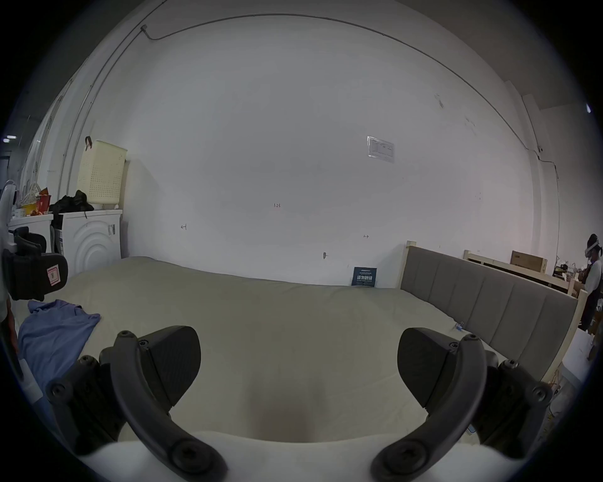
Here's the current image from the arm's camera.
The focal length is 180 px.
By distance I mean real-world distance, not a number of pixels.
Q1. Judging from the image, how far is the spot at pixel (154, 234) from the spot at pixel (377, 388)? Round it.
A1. Roughly 60 inches in a straight line.

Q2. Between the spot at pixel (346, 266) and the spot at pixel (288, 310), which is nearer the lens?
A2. The closer one is the spot at pixel (288, 310).

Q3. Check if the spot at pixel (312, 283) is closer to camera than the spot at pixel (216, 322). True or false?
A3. False

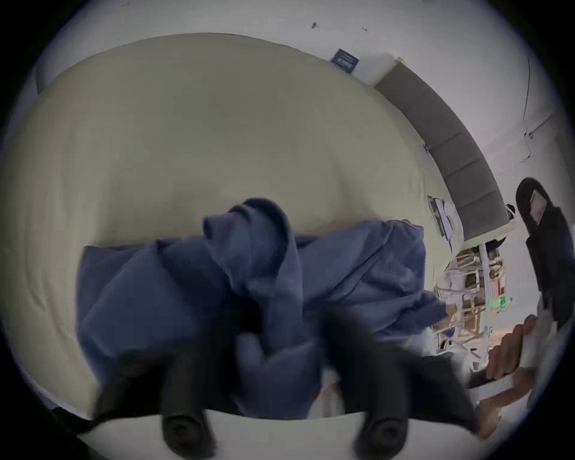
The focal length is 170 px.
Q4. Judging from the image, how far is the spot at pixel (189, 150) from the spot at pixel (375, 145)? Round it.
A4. Roughly 14 inches in a straight line.

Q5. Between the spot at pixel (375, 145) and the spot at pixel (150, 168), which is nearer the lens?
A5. The closer one is the spot at pixel (150, 168).

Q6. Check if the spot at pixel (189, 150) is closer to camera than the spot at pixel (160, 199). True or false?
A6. False

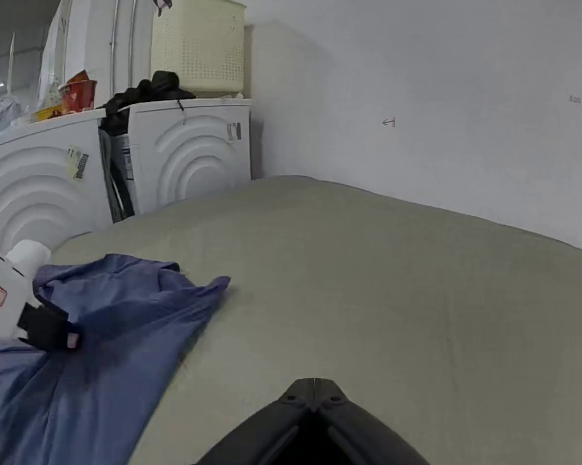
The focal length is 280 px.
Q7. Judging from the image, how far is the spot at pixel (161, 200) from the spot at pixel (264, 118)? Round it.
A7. Roughly 26 inches in a straight line.

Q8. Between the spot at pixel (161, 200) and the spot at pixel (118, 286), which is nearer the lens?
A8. The closer one is the spot at pixel (118, 286).

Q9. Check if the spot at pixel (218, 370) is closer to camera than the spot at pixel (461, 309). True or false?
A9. True

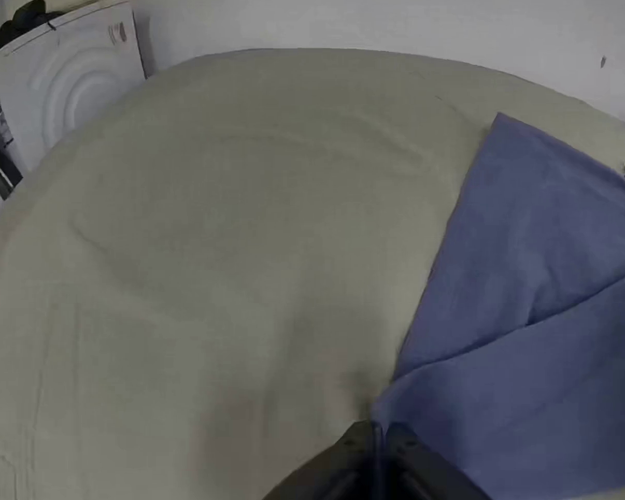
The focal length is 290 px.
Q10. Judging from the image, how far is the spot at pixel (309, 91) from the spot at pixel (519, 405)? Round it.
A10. Roughly 17 inches in a straight line.

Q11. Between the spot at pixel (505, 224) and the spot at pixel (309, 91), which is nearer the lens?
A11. The closer one is the spot at pixel (505, 224).

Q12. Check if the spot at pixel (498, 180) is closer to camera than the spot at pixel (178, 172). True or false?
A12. True

